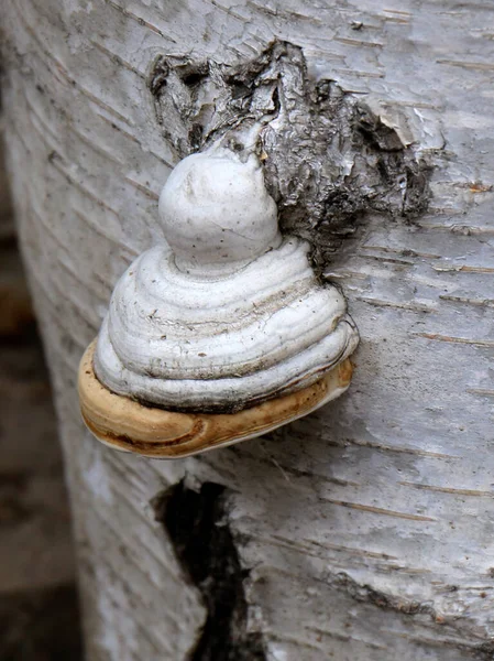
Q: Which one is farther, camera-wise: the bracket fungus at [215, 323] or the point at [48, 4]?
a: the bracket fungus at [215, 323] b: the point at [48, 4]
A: b
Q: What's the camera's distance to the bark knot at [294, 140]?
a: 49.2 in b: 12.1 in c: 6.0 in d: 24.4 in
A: d
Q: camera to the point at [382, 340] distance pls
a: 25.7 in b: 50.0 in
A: a
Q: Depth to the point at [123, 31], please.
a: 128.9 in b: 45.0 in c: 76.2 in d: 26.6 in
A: d
